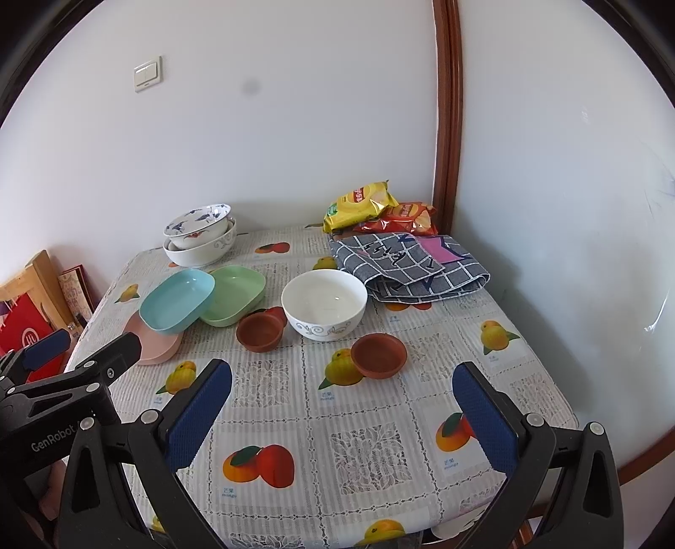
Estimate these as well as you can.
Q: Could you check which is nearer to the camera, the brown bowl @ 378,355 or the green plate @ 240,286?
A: brown bowl
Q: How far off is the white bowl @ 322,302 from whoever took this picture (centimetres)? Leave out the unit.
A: 42.4
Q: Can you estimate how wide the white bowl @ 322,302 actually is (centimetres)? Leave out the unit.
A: 12.1
